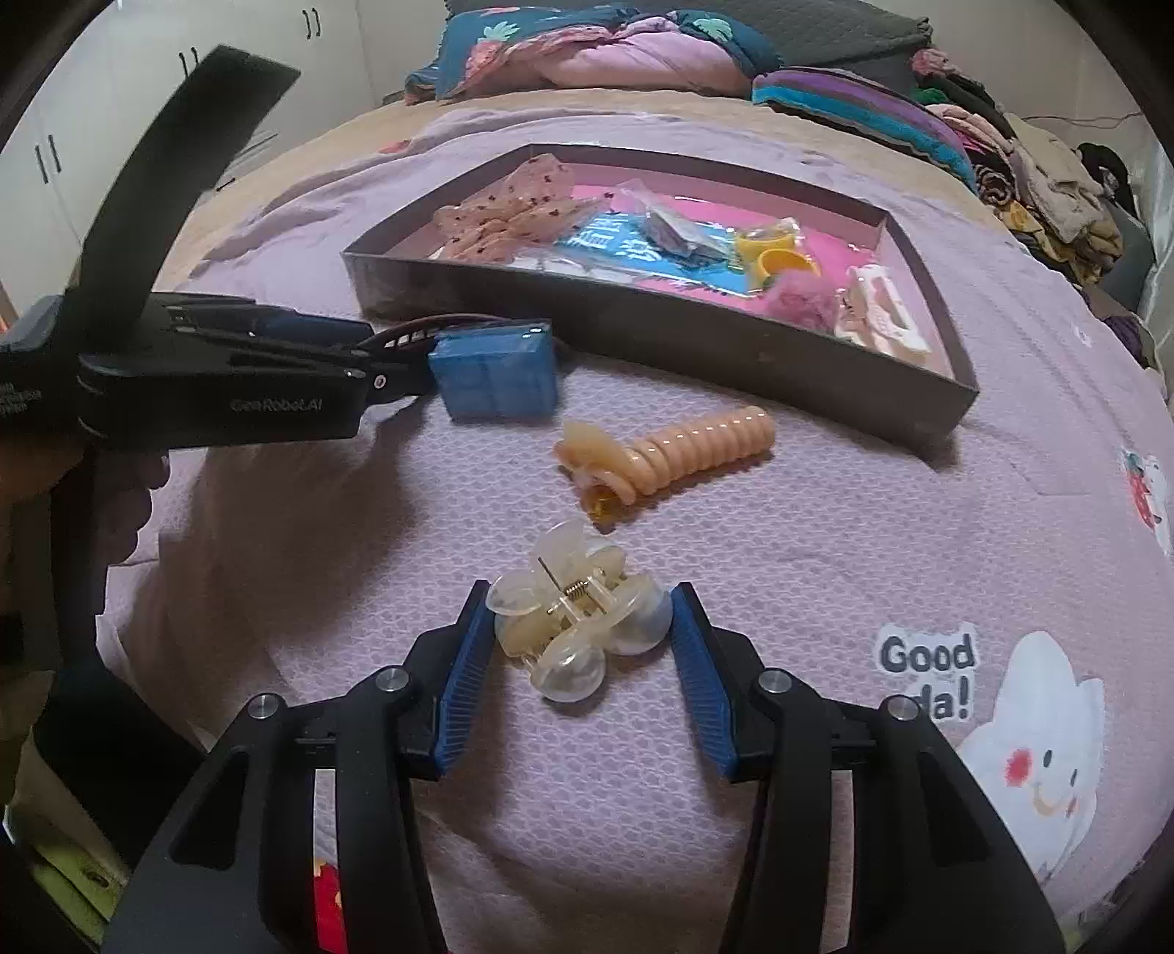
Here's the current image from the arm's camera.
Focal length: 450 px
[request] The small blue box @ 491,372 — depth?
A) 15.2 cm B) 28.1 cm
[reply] A
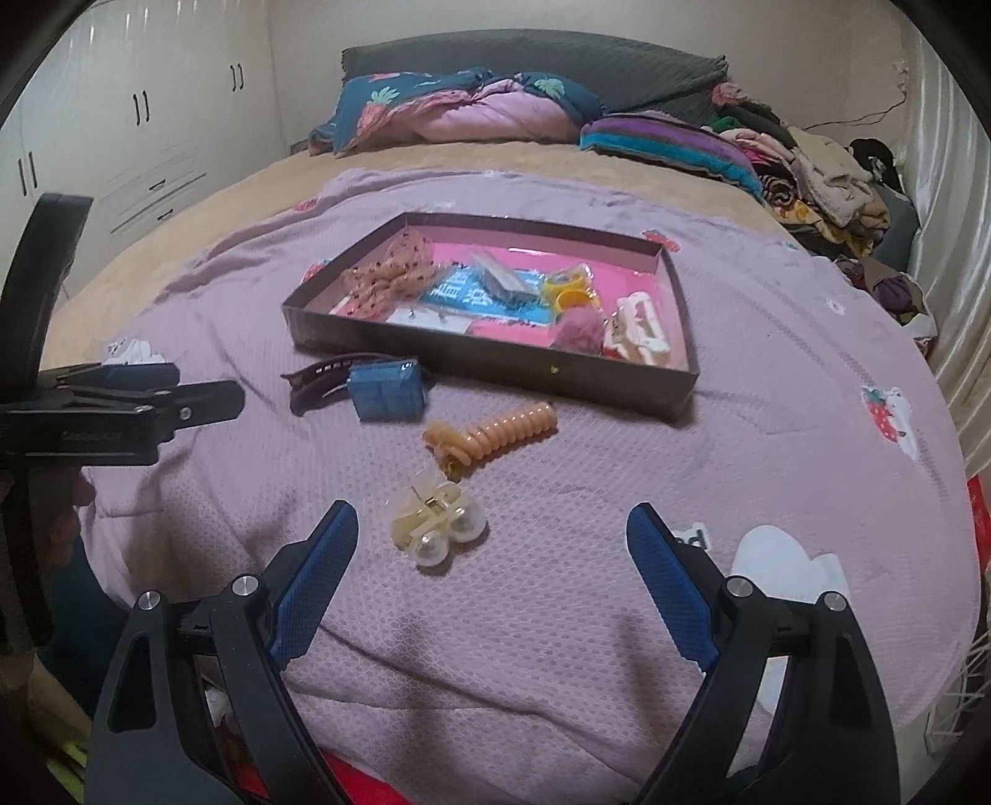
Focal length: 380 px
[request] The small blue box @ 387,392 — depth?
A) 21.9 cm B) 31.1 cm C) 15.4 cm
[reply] A
